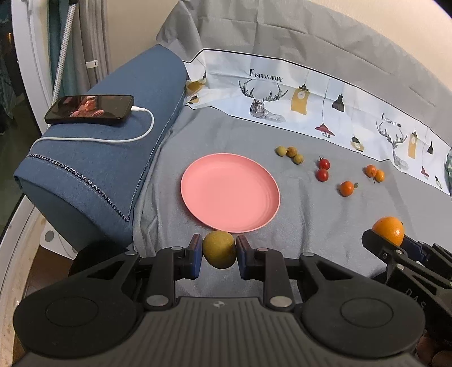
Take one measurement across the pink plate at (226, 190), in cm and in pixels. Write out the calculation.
Actual span: about 20.0 cm
Opposite edges: (181, 182), (279, 203)
Span in the image = sqrt((279 - 181)^2 + (203 - 182)^2) = 100 px
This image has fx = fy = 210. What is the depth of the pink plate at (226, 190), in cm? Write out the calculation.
Depth = focal length * actual span / span in the image = 210 * 20.0 / 100 = 42.0 cm
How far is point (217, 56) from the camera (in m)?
0.62
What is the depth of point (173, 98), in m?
0.52
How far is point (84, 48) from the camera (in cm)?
55.2
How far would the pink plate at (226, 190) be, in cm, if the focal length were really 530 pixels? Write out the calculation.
Depth = focal length * actual span / span in the image = 530 * 20.0 / 100 = 106.0 cm
